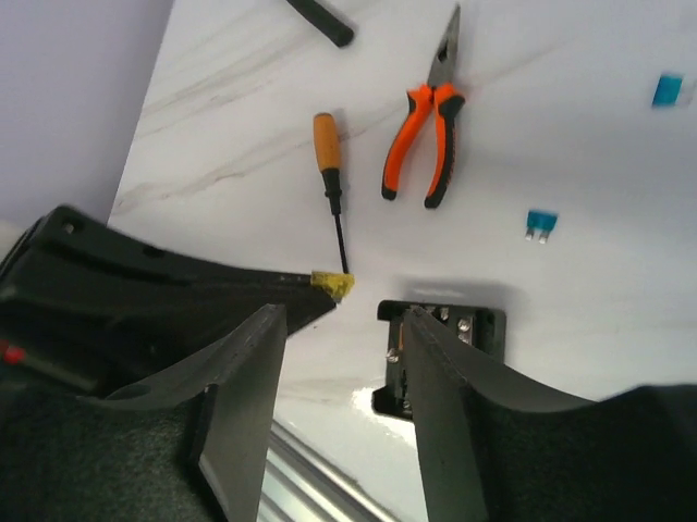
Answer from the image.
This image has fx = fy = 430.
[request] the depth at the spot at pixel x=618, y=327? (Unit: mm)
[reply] About 265 millimetres.
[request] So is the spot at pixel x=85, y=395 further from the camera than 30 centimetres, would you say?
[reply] No
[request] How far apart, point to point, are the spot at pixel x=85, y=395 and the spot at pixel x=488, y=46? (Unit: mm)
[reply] approx 349 millimetres
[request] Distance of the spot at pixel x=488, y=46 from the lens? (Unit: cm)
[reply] 33.2 centimetres or so.
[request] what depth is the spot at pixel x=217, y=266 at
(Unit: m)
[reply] It's about 0.191 metres away.
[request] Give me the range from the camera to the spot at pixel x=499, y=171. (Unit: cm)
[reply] Approximately 31.7 centimetres.
